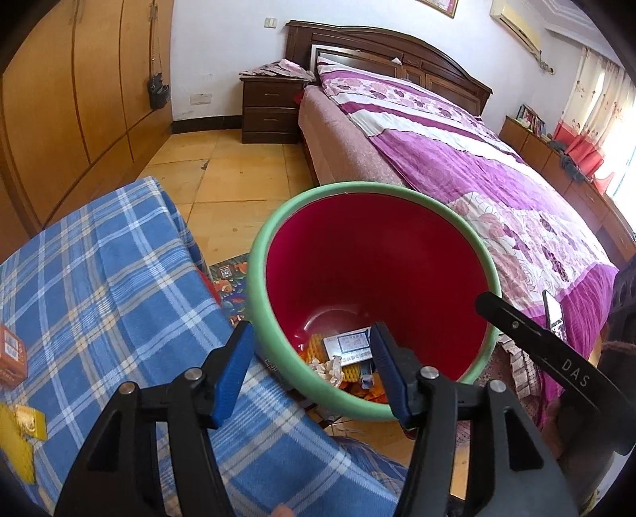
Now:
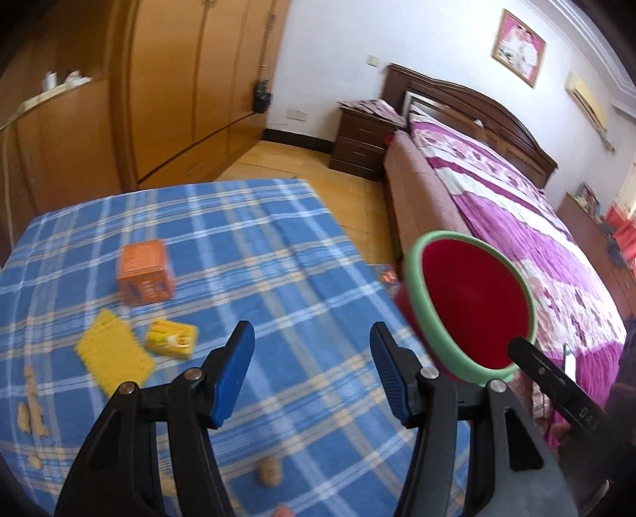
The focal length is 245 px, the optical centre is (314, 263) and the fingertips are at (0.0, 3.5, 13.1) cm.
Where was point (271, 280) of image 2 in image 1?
[87, 335]
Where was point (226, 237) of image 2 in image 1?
[58, 288]
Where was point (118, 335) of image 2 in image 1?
out of view
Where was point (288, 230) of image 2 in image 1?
[107, 258]
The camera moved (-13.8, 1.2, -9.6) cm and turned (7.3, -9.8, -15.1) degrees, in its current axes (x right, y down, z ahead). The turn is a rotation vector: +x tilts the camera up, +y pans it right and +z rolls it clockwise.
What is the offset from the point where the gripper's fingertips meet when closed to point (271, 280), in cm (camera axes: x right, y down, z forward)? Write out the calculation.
In image 1: (87, 335)
Lens distortion: too large to triangulate
Estimated depth ~ 25.7 cm
Right of the camera = (x - centre x) * depth / focal length = (271 - 314) * 25.7 / 245 = -4.5 cm
Down from the camera = (y - centre y) * depth / focal length = (280 - 263) * 25.7 / 245 = 1.8 cm
Offset = (right, down, depth) - fingertips = (-4.5, 1.8, 25.7) - (0.0, 3.5, 13.1) = (-4.5, -1.7, 12.6) cm
Between the fingers? no
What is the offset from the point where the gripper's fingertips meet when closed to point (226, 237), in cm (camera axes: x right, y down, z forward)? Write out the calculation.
In image 1: (58, 288)
Lens distortion: too large to triangulate
Estimated depth ~ 28.9 cm
Right of the camera ~ -11.0 cm
Down from the camera ~ -3.2 cm
Offset = (right, down, depth) - fingertips = (-11.0, -3.2, 28.9) - (0.0, 3.5, 13.1) = (-11.0, -6.7, 15.8) cm
Between the fingers? no
